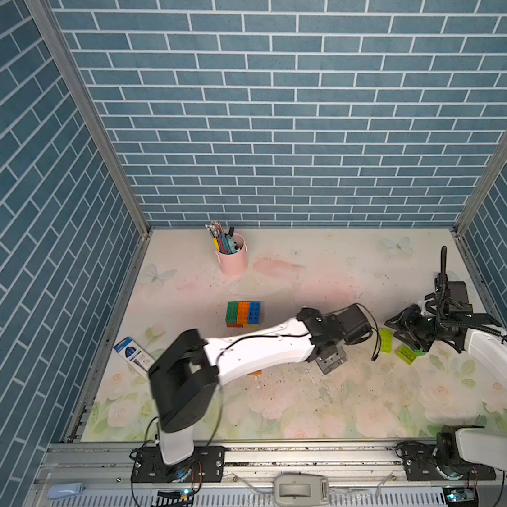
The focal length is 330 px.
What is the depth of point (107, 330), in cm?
102.1
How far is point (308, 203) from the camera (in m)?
1.194
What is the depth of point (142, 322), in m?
0.992
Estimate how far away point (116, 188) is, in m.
1.087
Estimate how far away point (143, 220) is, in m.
1.219
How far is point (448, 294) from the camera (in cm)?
70.7
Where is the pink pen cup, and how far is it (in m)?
(231, 251), 1.041 m
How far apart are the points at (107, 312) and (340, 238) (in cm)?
81.1
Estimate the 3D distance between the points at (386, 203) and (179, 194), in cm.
73.5
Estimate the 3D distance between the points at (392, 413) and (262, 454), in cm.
33.1
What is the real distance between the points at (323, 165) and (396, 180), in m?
0.257
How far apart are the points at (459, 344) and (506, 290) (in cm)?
52.6
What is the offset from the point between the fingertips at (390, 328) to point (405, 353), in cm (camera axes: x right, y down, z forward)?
5.3, 7.5, 3.1
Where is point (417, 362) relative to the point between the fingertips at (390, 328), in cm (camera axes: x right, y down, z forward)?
8.4, 10.0, 3.3
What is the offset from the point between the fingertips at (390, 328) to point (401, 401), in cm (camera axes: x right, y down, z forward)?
2.0, 18.1, -2.9
